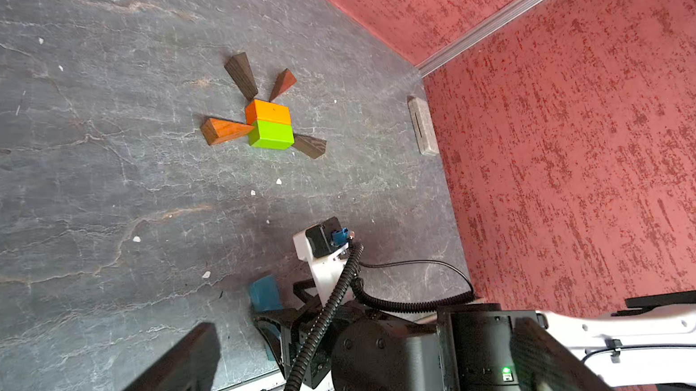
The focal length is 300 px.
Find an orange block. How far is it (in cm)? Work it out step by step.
Location: (268, 112)
Endpoints: (245, 111), (289, 113)
Apparent size = √((289 − 245)² + (113 − 111)²) = 44 px
Physical size ≈ 6.6 cm
Depth = focal length × physical size ÷ apparent size = 300 × 6.6 ÷ 44 = 45.0 cm
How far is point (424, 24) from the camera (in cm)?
92.3
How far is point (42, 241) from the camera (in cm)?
26.0
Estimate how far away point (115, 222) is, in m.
0.302
